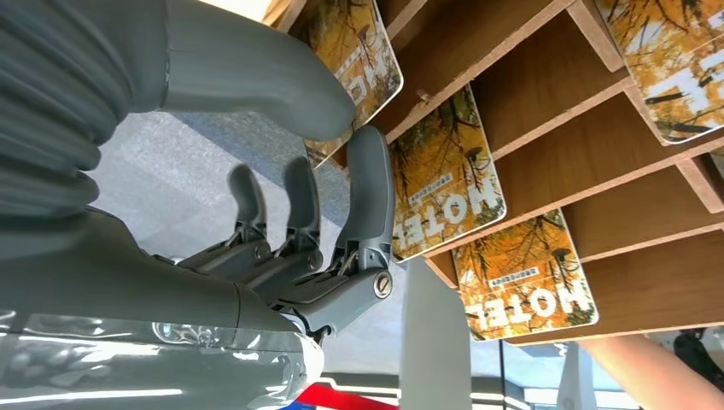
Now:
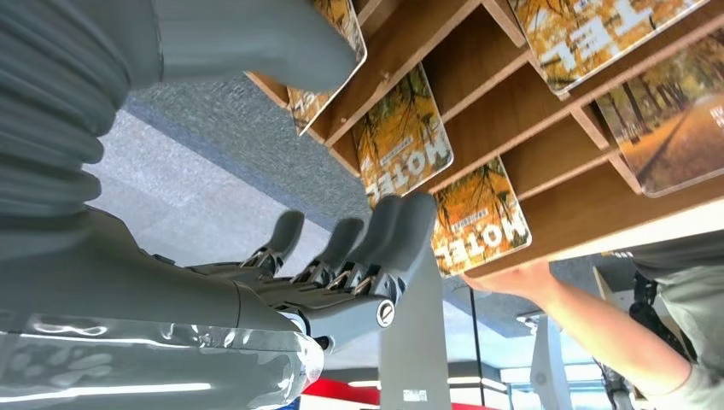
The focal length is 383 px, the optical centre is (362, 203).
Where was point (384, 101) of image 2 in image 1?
[418, 125]
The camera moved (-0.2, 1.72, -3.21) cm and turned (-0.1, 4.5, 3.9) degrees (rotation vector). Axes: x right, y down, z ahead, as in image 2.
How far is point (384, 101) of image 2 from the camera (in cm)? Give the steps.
Match in image 1: (418, 125)
Lens distortion: small
Without the rotation = (418, 125) rotated by (0.1, -4.5, -3.9) degrees = (382, 122)
Disparity in y = 122 - 101 = 21 px
Pixels from centre = 122 - 203 = -81 px
Depth = (focal length * move down - pixels from centre * move ahead) / disparity = (383 * 1.72 - (-81) * (-3.21)) / 21 = (658.76 - 260.01) / 21 = 398.75 / 21 = 19.0 cm
